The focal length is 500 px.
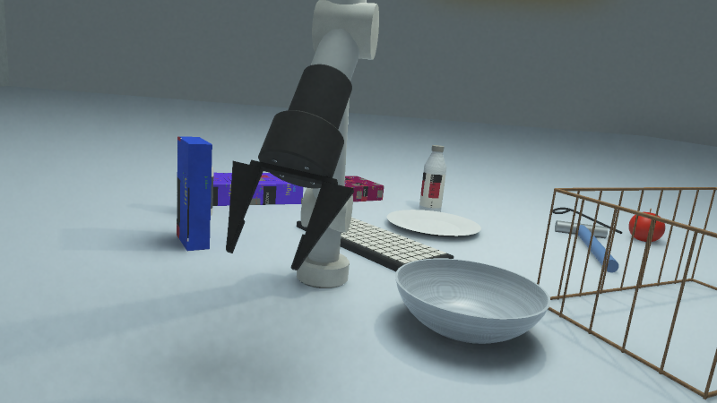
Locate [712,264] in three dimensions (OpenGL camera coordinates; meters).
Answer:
(0.729, -0.130, -1.044)

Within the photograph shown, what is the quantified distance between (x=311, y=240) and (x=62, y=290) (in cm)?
39.5

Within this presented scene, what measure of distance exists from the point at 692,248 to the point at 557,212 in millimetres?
849

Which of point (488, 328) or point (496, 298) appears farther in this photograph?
point (496, 298)

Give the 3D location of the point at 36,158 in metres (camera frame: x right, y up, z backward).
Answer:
(-0.958, 0.129, -1.490)

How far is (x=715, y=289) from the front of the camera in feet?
2.910

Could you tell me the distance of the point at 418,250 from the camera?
906mm

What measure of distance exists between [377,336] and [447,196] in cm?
92.3

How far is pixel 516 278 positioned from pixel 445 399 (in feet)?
0.846

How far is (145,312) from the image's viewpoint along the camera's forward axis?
0.616 m

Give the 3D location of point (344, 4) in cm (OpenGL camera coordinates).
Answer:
(-1.5, 21.5, -55.0)

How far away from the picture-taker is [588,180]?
207.3 centimetres

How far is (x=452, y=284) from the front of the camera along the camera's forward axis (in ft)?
2.390

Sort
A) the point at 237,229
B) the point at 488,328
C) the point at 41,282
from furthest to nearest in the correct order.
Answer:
1. the point at 41,282
2. the point at 488,328
3. the point at 237,229

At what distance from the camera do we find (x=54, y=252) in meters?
0.776

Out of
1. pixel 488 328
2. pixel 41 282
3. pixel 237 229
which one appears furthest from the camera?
pixel 41 282

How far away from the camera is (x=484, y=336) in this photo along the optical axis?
571 mm

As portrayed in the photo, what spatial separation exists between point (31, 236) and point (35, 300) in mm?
269

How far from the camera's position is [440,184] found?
1.241 metres

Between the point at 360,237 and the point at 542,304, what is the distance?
0.390 m

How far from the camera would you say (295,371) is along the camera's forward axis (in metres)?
0.521

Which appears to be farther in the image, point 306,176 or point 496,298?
point 496,298
